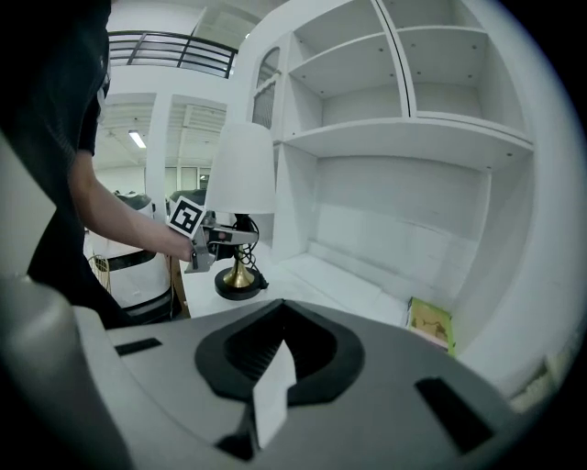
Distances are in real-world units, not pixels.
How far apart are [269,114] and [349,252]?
705 mm

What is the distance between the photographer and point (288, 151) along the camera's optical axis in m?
0.490

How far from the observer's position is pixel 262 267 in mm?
564

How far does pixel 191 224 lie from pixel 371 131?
48.0cm

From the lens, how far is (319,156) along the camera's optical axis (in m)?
0.604

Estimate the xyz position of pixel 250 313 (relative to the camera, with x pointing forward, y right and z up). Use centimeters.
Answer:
(8.1, -2.7, -5.2)

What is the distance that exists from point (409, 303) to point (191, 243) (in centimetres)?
67.8

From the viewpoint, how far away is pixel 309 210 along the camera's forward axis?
67.6 cm

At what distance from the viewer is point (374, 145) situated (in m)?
0.370

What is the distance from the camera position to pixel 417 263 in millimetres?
405

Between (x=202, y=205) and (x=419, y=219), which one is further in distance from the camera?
(x=202, y=205)

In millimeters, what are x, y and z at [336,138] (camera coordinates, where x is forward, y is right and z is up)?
(376, 136, 301)

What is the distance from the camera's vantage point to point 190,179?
3391mm

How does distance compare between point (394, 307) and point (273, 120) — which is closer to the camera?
point (394, 307)

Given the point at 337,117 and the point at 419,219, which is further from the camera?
the point at 337,117

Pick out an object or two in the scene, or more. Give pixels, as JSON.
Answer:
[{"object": "green book", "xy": [428, 324]}, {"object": "lamp", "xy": [242, 171]}]

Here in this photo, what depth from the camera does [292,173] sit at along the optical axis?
1.756 ft

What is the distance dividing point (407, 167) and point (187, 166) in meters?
4.798
